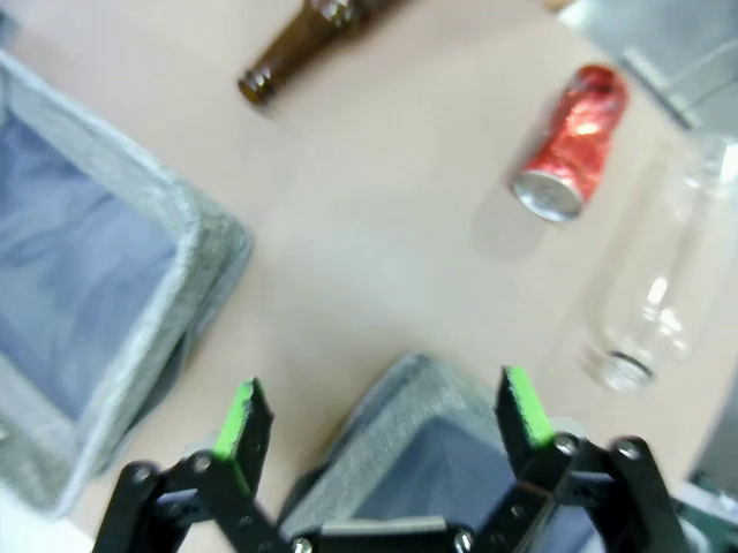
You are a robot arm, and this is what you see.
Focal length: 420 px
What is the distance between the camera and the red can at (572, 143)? 246 mm
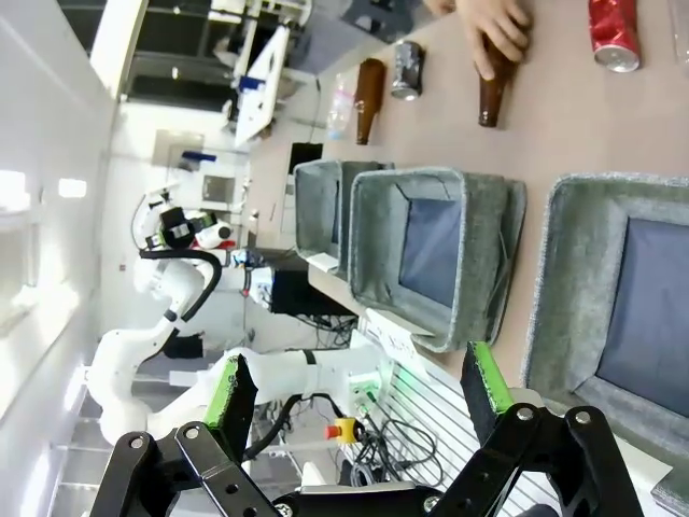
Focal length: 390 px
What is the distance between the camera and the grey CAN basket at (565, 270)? 331 mm
